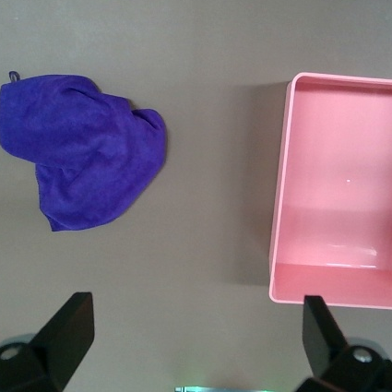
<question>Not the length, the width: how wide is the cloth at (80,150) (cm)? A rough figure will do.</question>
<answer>About 25 centimeters.</answer>
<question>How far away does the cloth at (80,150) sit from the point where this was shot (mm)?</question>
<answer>About 552 millimeters.</answer>
